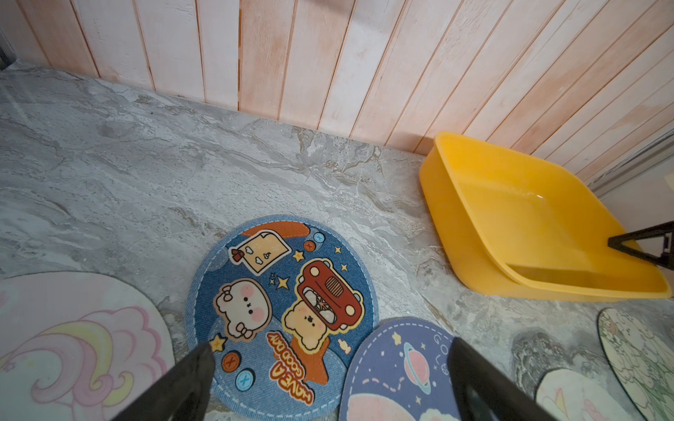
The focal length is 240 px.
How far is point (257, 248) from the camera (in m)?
0.248
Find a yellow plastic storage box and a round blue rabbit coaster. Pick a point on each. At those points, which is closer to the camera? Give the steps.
Yellow plastic storage box: at (525, 227), depth ≈ 41.9 cm
Round blue rabbit coaster: at (282, 300), depth ≈ 22.7 cm
Comparison: 22.7 < 41.9
Closer to the camera: round blue rabbit coaster
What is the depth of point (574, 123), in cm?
47.0
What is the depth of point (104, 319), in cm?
17.8
